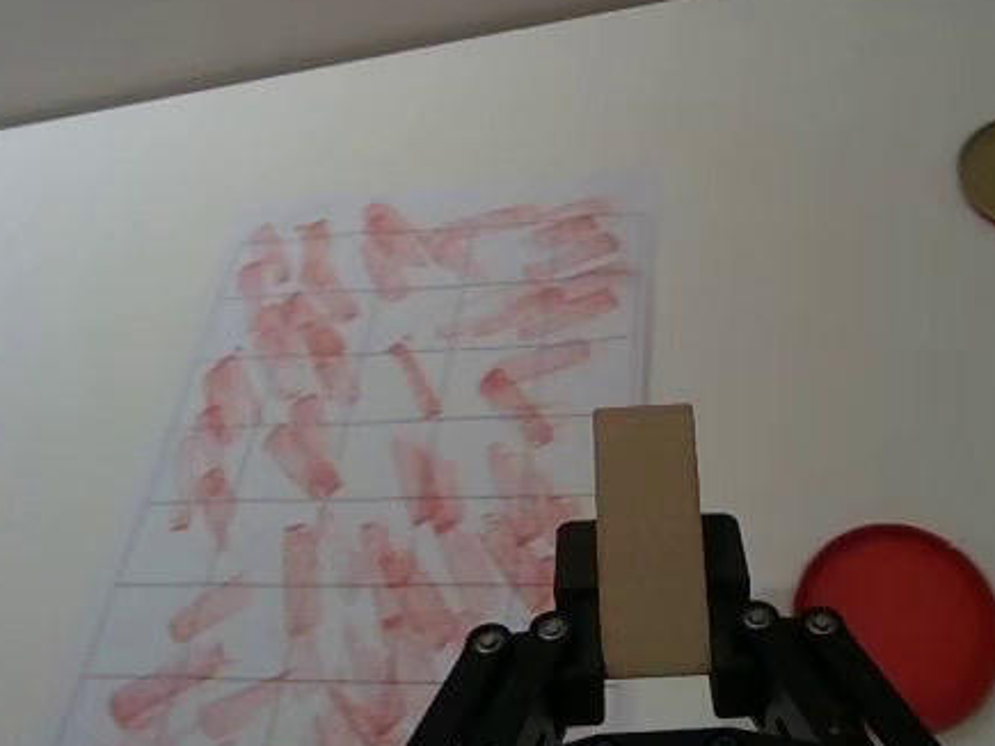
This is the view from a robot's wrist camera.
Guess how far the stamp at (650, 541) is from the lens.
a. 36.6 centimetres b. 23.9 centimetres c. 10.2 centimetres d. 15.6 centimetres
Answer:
d. 15.6 centimetres
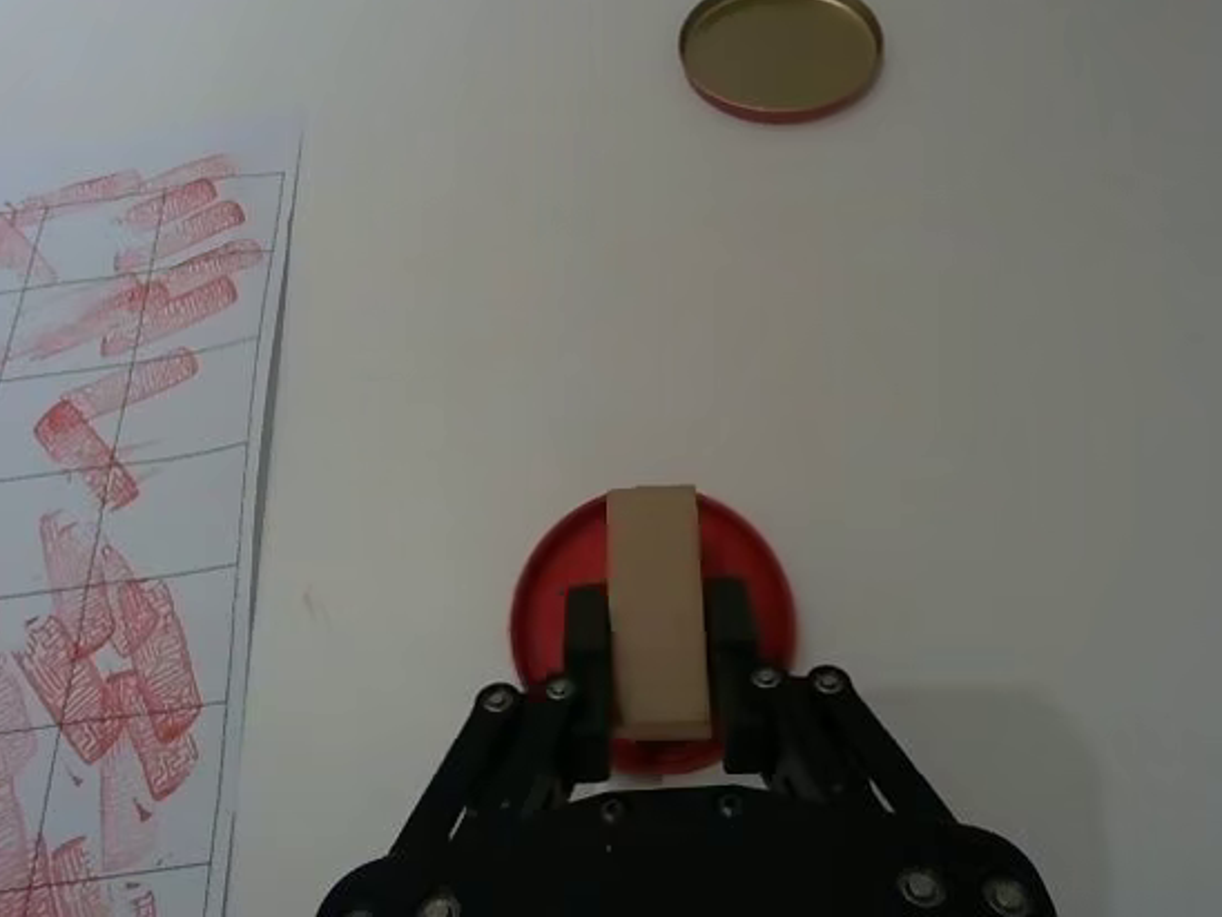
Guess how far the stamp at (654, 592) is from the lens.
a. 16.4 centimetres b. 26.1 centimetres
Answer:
a. 16.4 centimetres
